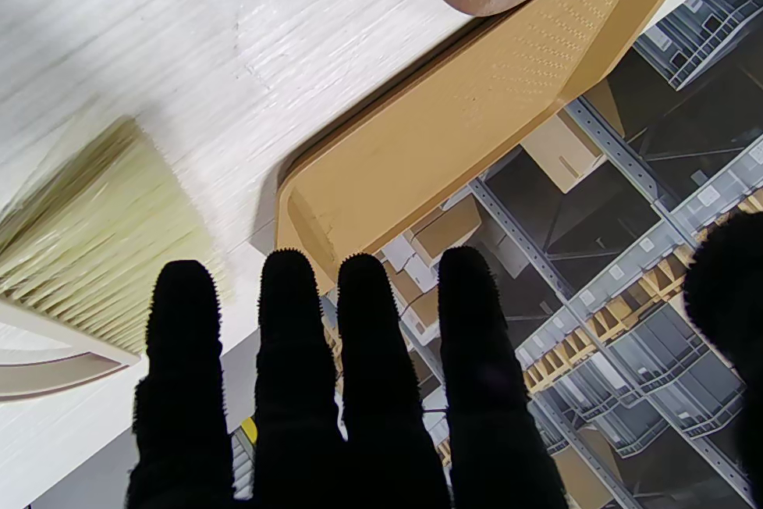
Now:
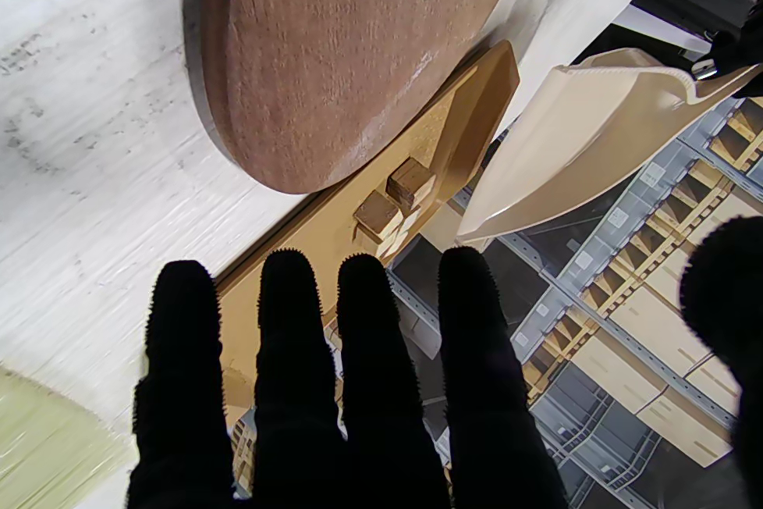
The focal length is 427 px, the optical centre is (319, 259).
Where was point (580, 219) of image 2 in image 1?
[714, 149]
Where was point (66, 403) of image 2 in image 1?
[188, 215]
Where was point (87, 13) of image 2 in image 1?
out of view
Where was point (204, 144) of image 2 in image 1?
out of view
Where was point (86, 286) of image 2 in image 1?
[236, 67]
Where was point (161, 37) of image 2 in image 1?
out of view
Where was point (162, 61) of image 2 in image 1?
out of view
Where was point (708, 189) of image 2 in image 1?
out of view
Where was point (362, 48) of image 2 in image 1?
out of view
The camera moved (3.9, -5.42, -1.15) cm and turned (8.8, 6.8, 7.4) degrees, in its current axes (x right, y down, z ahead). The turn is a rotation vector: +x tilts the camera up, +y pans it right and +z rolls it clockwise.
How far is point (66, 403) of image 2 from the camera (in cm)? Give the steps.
In image 1: (188, 215)
Lens distortion: small
With the camera's turn undone = (188, 215) rotated by (-8.8, -6.8, -7.4) degrees = (130, 302)
Disparity in y = 302 - 403 = -101 px
Pixels from centre = 302 - 259 = 43 px
Depth = (focal length * move down - pixels from centre * move ahead) / disparity = (427 * (-5.42) - 43 * (-1.15)) / (-101) = (-2314.34 - (-49.45)) / (-101) = -2264.89 / (-101) = 22.4 cm
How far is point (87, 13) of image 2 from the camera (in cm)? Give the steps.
In image 1: out of view, so can't triangulate
Depth by eye ~ 11.2 cm
